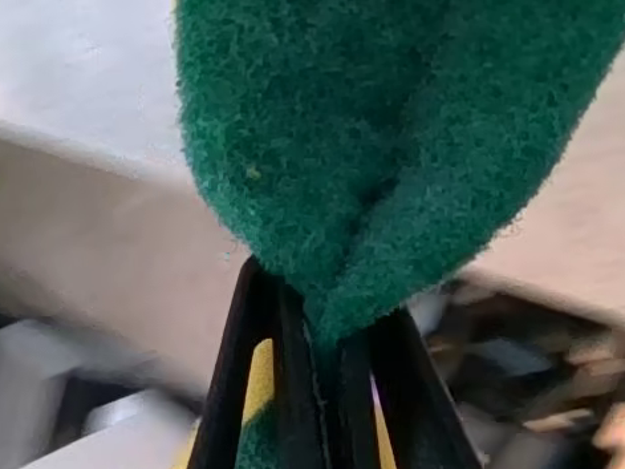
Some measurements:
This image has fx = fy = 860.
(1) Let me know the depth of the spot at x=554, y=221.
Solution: 30.6 cm.
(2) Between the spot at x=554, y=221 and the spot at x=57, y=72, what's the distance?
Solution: 24.2 cm.
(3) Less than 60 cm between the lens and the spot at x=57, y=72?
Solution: Yes.
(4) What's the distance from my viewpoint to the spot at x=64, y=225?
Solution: 173.7 cm.
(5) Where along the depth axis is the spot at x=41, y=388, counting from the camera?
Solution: 48.0 cm.
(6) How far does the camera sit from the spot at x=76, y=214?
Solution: 171.0 cm.
